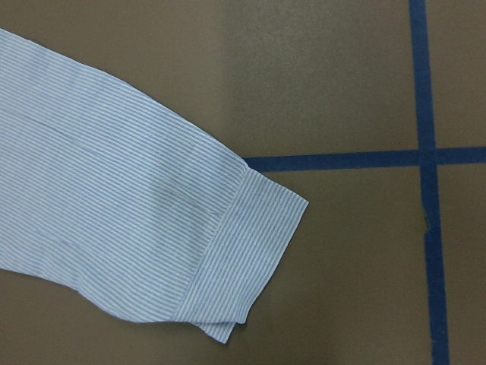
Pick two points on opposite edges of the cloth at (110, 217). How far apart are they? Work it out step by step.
Actual span ≈ 13.4 cm
Endpoints: (79, 293), (159, 103)
Apparent span = √((159 − 79)² + (293 − 103)²) = 206 px
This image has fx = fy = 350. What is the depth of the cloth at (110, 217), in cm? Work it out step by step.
Depth = focal length × actual span ÷ apparent span = 350 × 13.4 ÷ 206 = 22.8 cm
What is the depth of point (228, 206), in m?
0.222
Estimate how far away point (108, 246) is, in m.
0.227
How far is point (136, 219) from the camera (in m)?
0.228
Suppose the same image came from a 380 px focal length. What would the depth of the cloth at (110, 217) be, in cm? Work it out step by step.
Depth = focal length × actual span ÷ apparent span = 380 × 13.4 ÷ 206 = 24.7 cm
